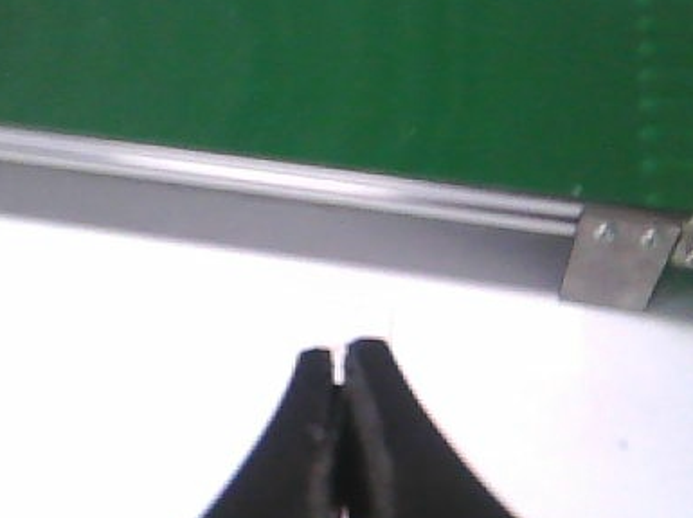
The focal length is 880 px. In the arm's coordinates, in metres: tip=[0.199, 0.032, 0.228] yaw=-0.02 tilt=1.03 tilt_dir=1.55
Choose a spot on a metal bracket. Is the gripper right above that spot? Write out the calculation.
Metal bracket: at (621, 247)
Going straight down, the gripper lands: below the image
Error right in the image ≈ 0.098 m
Error up in the image ≈ 0.130 m
Image right, in the arm's axes = (cos(yaw), sin(yaw)) = (cos(-0.02), sin(-0.02)) = (1.000, -0.020)
Image up, in the arm's axes = (-sin(yaw), cos(yaw)) = (0.020, 1.000)
Move = error right * image right + error up * image up = 0.098 * (1.000, -0.020) + 0.130 * (0.020, 1.000) = (0.101, 0.128) m
Goal = tip + move = (0.199, 0.032) + (0.101, 0.128) = (0.300, 0.160) m
Length of the move = sqrt(0.101^2 + 0.128^2) = 0.163 m
Lined up (within 0.02 m)? 0.163 >= 0.02, so no
